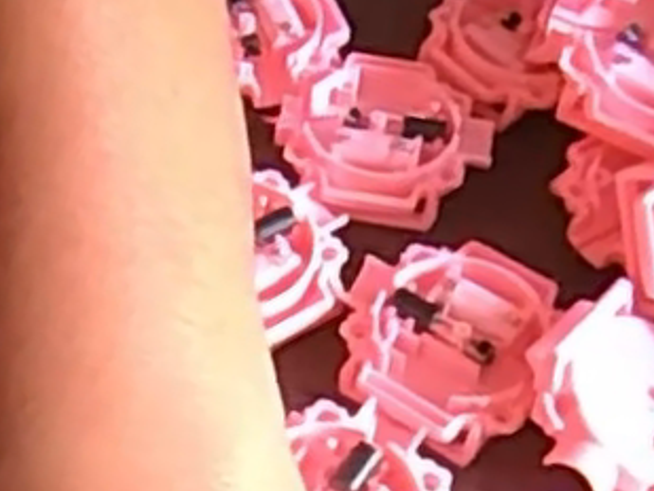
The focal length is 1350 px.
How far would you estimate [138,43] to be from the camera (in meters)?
0.248

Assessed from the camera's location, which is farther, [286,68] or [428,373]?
[286,68]

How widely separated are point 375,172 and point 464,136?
0.091ft

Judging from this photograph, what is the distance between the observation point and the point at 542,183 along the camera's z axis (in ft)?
1.185

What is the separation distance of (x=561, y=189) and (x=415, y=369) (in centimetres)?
7.1

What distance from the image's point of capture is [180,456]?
214mm

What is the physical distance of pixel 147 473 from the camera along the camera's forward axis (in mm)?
210

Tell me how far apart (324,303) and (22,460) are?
0.125m

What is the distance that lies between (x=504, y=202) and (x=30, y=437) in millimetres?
180

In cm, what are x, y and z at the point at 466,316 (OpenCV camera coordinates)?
(3.3, 1.7, 31.9)

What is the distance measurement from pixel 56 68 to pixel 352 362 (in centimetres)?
10.9

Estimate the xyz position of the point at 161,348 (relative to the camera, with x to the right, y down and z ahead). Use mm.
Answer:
(-27, 17, 222)

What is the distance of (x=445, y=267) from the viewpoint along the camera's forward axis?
1.070 ft

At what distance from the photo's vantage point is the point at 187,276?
9.12 inches

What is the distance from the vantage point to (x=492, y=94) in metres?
0.371

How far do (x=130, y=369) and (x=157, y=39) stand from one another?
0.224ft

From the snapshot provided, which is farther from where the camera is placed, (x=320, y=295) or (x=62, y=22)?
(x=320, y=295)

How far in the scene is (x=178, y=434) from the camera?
215mm

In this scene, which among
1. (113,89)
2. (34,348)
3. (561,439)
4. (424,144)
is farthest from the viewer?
(424,144)

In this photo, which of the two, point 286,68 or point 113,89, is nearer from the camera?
point 113,89

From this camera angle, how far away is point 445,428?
0.992ft

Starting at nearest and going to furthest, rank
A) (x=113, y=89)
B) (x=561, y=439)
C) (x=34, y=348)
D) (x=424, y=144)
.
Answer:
(x=34, y=348), (x=113, y=89), (x=561, y=439), (x=424, y=144)

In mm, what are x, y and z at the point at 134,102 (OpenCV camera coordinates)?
(-35, -26, 242)
